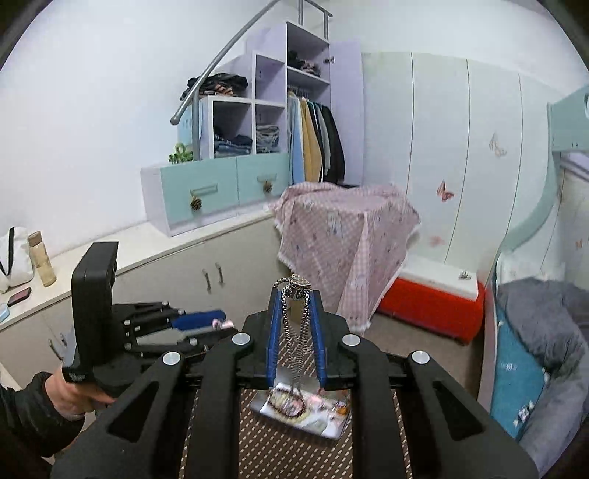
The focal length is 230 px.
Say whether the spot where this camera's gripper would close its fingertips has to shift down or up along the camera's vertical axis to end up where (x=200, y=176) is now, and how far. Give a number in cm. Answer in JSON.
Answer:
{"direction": "up", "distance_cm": 30.4}

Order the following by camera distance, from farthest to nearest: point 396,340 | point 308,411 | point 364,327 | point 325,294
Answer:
1. point 396,340
2. point 325,294
3. point 364,327
4. point 308,411

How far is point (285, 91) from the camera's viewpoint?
43.07 inches

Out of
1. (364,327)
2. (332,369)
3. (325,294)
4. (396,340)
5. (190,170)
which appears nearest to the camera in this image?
(332,369)

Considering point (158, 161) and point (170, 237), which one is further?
point (158, 161)

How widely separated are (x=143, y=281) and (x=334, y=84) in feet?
5.451

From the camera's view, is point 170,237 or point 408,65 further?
point 408,65

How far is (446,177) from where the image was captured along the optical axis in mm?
1191

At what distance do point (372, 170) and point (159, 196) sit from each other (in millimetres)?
1355

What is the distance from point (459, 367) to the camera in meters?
0.934

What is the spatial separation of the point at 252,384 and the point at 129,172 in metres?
1.271

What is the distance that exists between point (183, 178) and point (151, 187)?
0.216 m

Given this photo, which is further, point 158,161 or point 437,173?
point 437,173

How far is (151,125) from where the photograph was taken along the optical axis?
92.5 centimetres

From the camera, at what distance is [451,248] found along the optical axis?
4.264 feet

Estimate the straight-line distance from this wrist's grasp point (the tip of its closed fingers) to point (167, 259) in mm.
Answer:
785

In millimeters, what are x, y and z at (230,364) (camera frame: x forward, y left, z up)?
(68, 22, -43)

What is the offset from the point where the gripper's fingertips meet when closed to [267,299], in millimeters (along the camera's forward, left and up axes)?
(1136, 152, -299)

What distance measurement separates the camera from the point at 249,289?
1.134 m

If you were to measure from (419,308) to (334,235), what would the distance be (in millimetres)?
779

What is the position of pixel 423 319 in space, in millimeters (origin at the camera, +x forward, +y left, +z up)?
(1228, -835, -508)

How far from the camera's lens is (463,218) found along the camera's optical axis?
3.902 feet

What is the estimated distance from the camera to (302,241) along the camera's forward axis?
117.5cm

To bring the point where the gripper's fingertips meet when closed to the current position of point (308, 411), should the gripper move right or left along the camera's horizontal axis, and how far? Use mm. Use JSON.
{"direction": "right", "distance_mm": 24}

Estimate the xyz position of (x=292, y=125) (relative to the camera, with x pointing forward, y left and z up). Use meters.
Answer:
(1.192, 0.004, 0.655)

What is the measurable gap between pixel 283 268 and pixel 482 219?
133.8 centimetres

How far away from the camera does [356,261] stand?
944mm
